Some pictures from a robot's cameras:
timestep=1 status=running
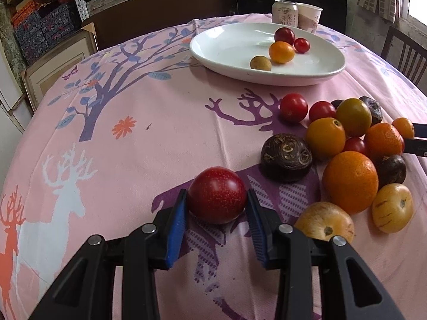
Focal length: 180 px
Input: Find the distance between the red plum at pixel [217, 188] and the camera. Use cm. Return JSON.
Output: {"result_cm": 10.3}
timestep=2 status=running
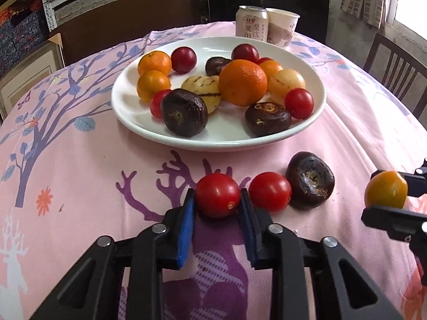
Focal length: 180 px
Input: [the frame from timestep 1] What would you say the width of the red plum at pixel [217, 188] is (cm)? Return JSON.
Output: {"result_cm": 3.6}
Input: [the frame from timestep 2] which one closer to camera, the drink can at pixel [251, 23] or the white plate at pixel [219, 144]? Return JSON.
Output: {"result": "white plate"}
